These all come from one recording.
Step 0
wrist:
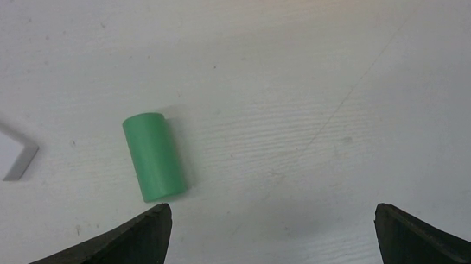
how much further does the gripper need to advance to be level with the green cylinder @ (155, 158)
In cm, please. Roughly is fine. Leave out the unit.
7
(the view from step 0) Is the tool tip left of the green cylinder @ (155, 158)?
No.
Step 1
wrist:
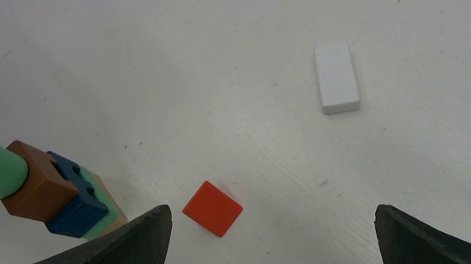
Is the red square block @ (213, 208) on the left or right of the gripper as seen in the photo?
left
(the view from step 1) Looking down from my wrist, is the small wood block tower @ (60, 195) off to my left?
Yes.
